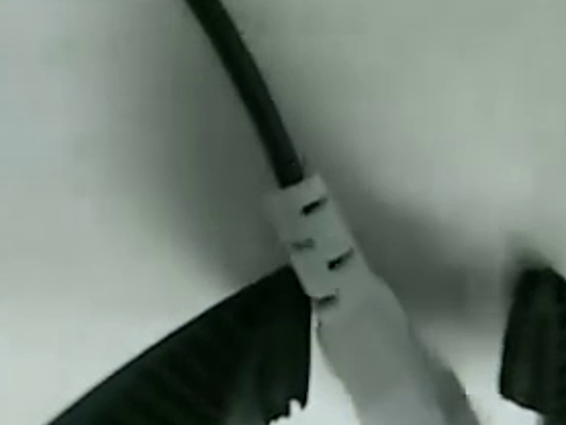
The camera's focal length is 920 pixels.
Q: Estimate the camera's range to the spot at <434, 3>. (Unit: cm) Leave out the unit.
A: 10.0
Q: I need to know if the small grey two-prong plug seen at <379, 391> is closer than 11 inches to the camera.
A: Yes.
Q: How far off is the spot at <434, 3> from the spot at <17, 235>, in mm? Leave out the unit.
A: 59
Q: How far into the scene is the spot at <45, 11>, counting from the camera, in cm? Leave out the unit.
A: 10.3
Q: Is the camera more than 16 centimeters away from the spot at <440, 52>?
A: No.
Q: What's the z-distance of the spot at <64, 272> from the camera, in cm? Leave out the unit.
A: 12.1
